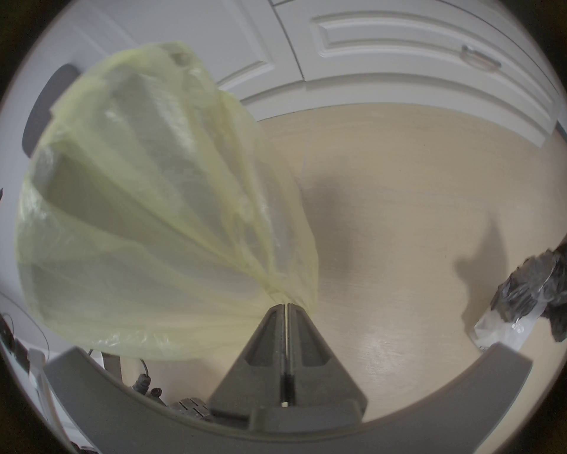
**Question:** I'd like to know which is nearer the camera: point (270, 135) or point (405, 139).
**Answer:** point (405, 139)

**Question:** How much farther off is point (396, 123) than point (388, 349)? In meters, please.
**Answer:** ~0.099 m

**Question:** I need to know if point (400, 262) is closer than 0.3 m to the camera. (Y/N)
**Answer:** Y

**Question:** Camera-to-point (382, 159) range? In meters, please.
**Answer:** ~0.220 m

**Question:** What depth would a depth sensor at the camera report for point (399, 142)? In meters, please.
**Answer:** ~0.216 m

